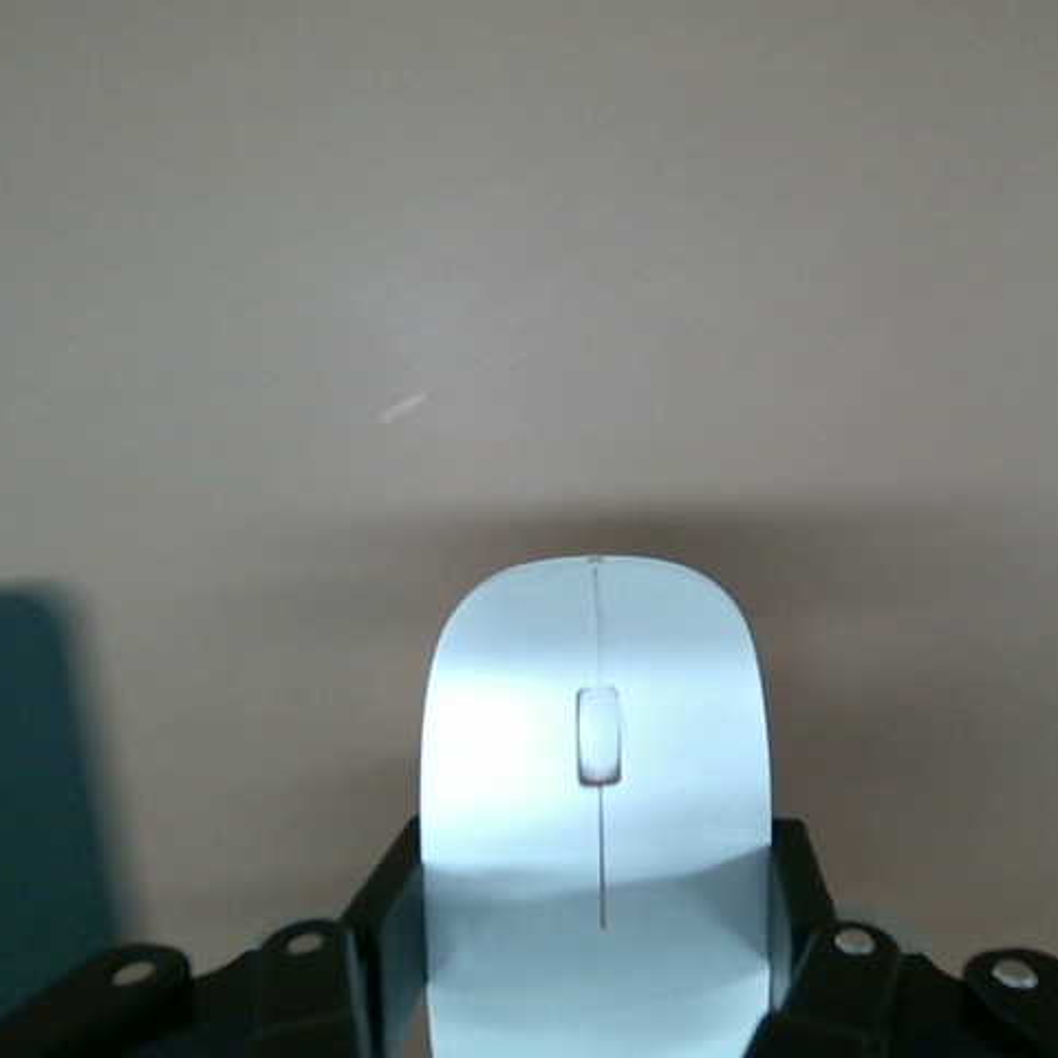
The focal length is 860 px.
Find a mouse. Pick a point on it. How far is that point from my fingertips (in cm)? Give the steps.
Where the fingertips would meet: at (603, 861), depth ~ 16.4 cm
Mouse: at (598, 792), depth ~ 13.8 cm
Ahead = object depth - fingertip depth = 13.8 - 16.4 = -2.6 cm
Right of the fingertips ~ 0.1 cm
Down from the fingertips ~ -2.1 cm
Distance = sqrt(ahead**2 + right**2 + down**2) = sqrt((-2.6)**2 + 0.1**2 + (-2.1)**2) = 3.3 cm
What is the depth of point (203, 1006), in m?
0.11
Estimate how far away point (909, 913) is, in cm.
24.4
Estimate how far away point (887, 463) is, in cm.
22.7
